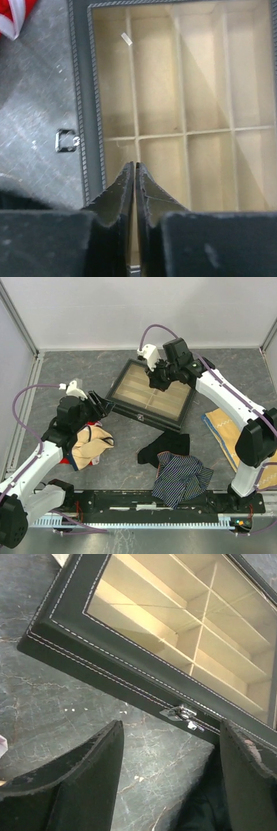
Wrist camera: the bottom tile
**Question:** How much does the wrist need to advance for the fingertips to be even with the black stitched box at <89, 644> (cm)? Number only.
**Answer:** 9.1

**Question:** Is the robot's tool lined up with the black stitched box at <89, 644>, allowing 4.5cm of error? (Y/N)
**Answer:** N

